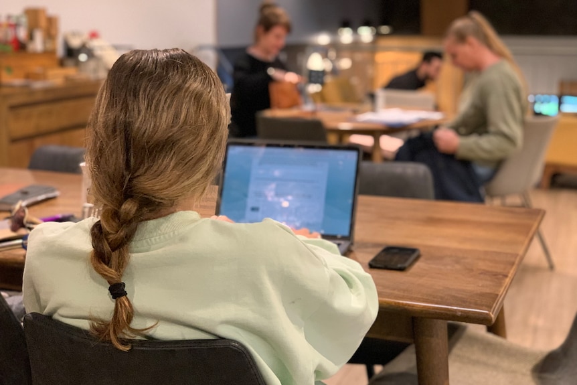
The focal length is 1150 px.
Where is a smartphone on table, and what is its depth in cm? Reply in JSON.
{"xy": [395, 258], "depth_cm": 246.7}
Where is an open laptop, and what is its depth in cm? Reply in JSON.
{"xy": [292, 186], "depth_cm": 260.1}
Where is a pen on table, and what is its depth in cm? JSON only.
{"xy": [58, 217], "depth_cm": 270.6}
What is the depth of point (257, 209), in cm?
262.3
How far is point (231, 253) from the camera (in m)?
1.898
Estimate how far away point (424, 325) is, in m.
2.307
